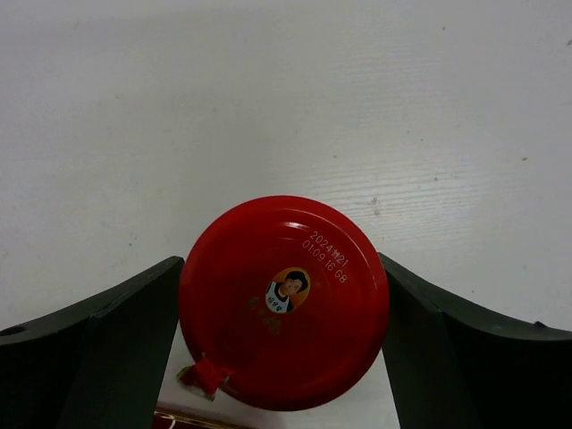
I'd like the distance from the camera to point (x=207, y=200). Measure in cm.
25.0 cm
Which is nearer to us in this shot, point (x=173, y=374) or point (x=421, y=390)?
Point (x=421, y=390)
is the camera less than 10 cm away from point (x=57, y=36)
Nope
